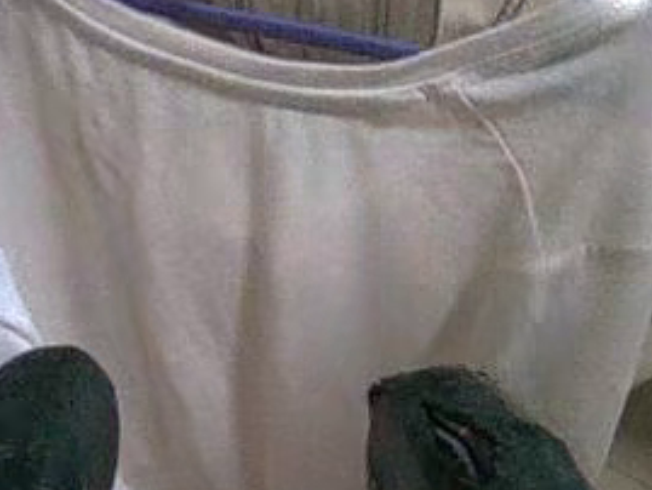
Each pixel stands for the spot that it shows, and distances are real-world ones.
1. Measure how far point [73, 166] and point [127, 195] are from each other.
2.3 cm
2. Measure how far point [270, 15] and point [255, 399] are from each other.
17.7 cm
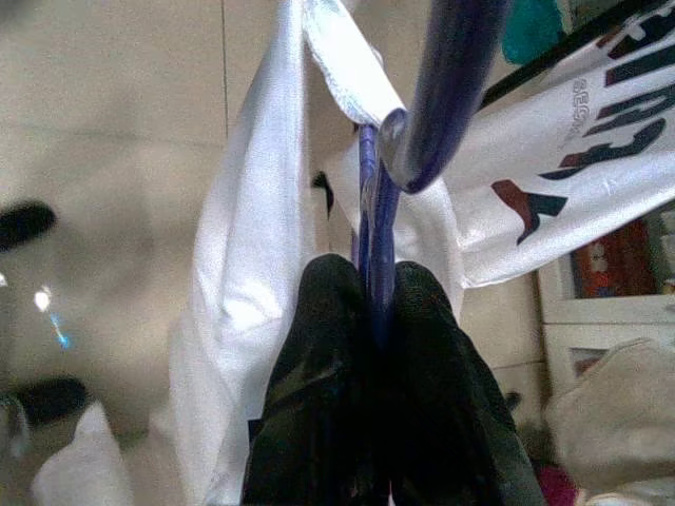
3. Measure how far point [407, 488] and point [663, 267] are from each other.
111.5 cm
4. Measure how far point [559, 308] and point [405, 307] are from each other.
115.5 cm
